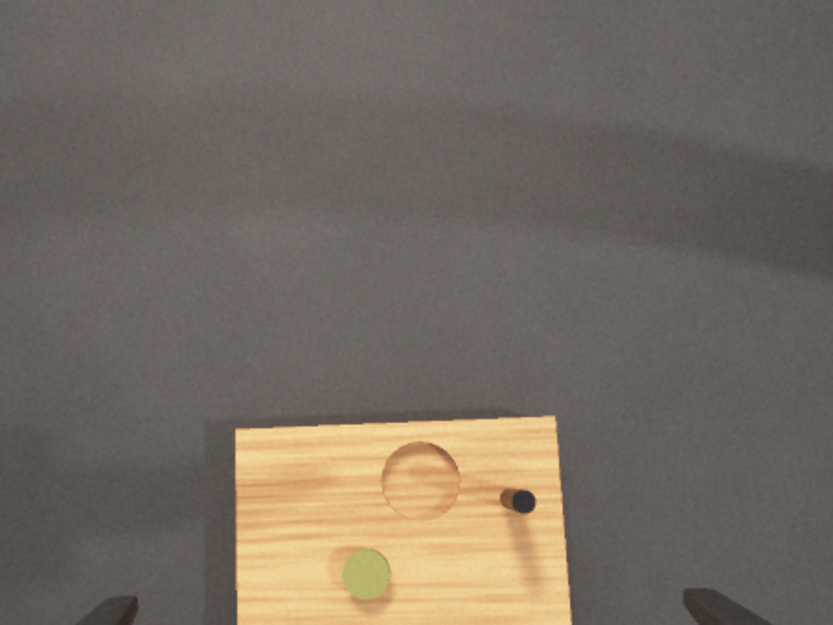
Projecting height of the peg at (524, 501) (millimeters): 35
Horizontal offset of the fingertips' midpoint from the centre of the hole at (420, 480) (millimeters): 23
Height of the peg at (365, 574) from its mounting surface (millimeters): 8
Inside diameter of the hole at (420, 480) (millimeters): 28
